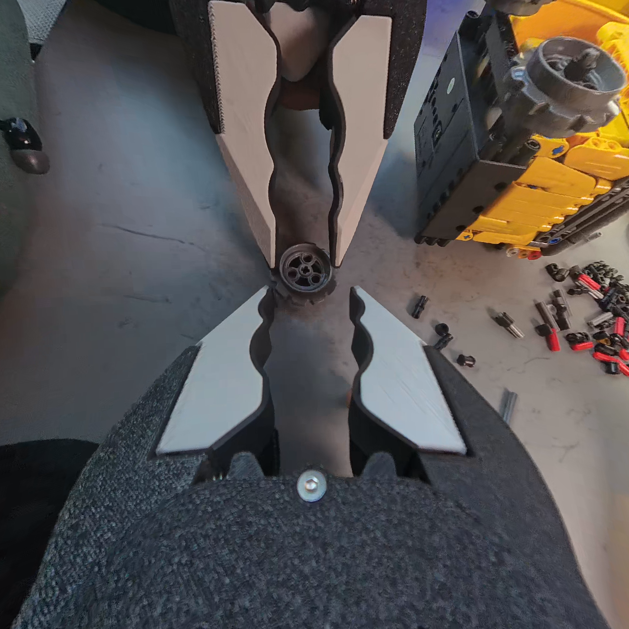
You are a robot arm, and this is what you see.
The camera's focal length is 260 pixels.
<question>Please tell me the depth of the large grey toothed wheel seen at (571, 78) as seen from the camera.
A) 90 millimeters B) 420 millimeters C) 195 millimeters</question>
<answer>A) 90 millimeters</answer>
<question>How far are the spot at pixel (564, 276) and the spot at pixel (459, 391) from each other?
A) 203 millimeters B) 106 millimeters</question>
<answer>A) 203 millimeters</answer>
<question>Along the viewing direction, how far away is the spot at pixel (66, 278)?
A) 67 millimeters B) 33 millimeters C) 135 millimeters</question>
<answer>C) 135 millimeters</answer>
